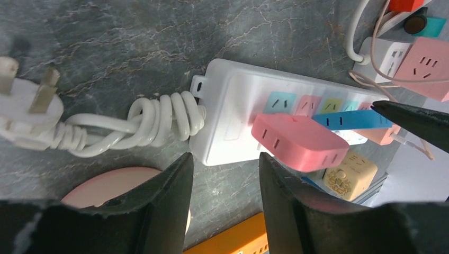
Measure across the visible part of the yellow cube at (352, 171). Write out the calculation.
True size ~ 7.6 cm
Edges: (336, 192), (363, 157)
Size in pixels = sqrt((363 - 336)**2 + (192 - 157)**2) = 44 px
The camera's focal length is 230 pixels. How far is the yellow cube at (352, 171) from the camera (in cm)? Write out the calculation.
Depth = focal length * true size / size in pixels = 230 * 7.6 / 44 = 39.7 cm
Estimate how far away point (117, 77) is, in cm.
14.0
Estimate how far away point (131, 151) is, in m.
0.169
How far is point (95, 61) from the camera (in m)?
0.129
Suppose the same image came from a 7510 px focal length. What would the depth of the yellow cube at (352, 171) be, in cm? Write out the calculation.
Depth = focal length * true size / size in pixels = 7510 * 7.6 / 44 = 1297.2 cm
